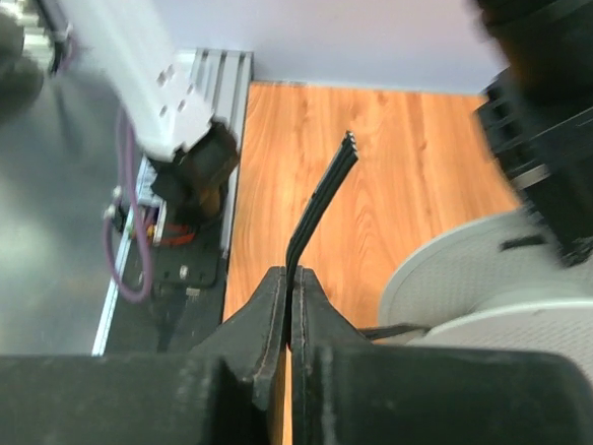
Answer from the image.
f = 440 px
Operator: For the surface at [331, 11] and the surface at [592, 171], whose distance to the camera is larger?
Robot: The surface at [331, 11]
Operator: Length of the straight line joining the surface at [12, 296] and the surface at [440, 262]?
Robot: 17.9 inches
Operator: Say which is more distant from the camera: the surface at [59, 220] or the surface at [155, 394].
Robot: The surface at [59, 220]
Operator: Looking at this photo, is the surface at [7, 314] farther from the camera than the surface at [440, 262]?
Robot: Yep
Operator: How far does the surface at [12, 296] lie from the point of view of this shot?
Robot: 18.6 inches
